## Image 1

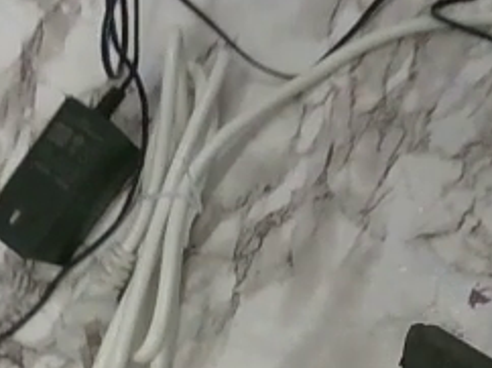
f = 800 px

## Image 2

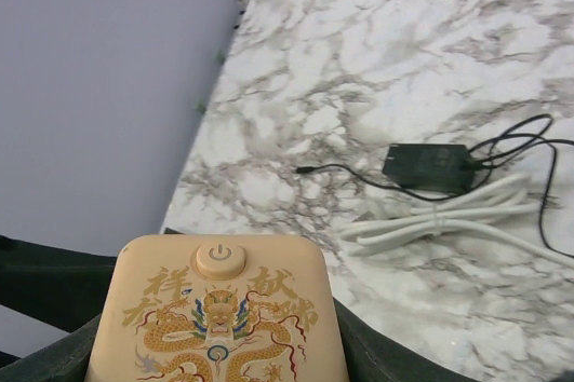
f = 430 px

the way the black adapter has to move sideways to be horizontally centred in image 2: left.
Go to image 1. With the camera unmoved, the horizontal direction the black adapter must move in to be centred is right.
